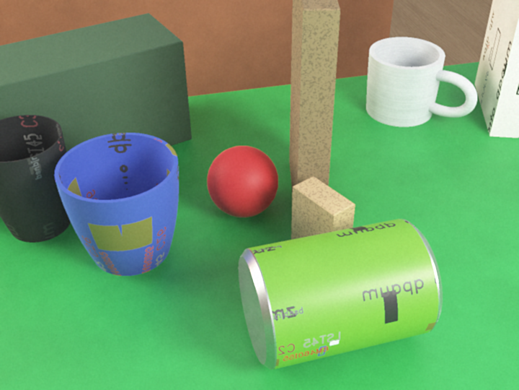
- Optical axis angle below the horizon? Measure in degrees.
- 38°.
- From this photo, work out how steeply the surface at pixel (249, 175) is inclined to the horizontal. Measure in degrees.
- 47°.
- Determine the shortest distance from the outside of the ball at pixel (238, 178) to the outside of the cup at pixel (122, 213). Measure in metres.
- 0.031 m.
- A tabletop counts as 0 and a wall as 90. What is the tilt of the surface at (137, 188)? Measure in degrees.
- 79°.
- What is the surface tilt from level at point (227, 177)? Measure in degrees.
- 50°.
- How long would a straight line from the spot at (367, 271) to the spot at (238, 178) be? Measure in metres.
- 0.147 m.
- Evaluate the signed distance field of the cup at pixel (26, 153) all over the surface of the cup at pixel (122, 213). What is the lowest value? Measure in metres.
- 0.011 m.
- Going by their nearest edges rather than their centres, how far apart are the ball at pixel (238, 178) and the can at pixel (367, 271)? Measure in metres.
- 0.075 m.
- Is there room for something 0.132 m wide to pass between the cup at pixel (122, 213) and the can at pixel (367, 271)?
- No.
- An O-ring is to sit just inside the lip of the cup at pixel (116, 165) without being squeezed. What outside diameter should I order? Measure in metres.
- 0.078 m.
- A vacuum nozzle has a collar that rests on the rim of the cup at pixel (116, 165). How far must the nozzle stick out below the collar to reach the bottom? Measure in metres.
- 0.075 m.
